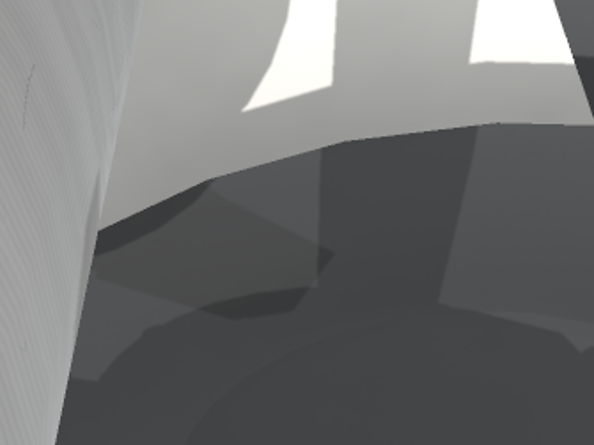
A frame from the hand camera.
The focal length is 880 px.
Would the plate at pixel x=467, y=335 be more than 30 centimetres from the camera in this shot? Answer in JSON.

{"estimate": false}

